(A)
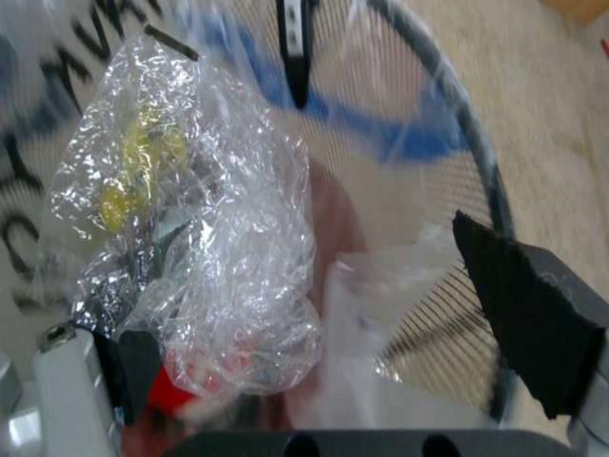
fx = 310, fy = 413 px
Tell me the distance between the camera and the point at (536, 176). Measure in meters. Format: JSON {"result_m": 0.846}
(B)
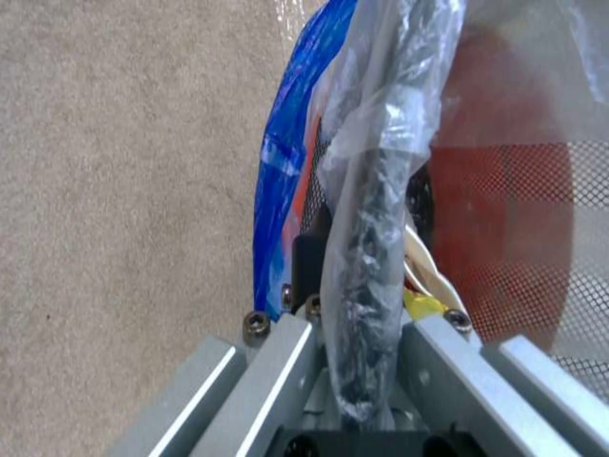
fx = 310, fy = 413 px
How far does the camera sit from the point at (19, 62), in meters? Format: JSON {"result_m": 0.305}
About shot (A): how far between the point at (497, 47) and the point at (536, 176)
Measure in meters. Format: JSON {"result_m": 0.308}
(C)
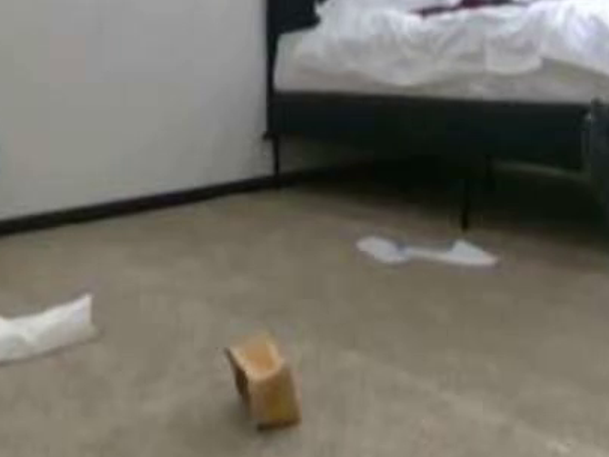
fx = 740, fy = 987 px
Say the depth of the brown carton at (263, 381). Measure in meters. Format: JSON {"result_m": 1.182}
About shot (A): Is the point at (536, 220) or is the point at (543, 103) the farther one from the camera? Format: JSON {"result": "point at (543, 103)"}
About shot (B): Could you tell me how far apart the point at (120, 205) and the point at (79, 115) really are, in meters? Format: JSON {"result_m": 0.080}
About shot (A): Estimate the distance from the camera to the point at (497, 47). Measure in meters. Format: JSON {"result_m": 0.905}
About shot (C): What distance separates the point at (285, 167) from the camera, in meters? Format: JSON {"result_m": 3.125}
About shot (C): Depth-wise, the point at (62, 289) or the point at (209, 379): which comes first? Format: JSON {"result": "point at (209, 379)"}
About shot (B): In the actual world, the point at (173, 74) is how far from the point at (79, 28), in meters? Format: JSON {"result_m": 0.097}
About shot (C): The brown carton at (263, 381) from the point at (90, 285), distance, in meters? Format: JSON {"result_m": 0.877}
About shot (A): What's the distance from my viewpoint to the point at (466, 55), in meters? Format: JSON {"result_m": 0.829}
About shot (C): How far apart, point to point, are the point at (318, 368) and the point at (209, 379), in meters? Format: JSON {"result_m": 0.208}
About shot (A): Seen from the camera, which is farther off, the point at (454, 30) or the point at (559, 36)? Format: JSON {"result": "point at (559, 36)"}
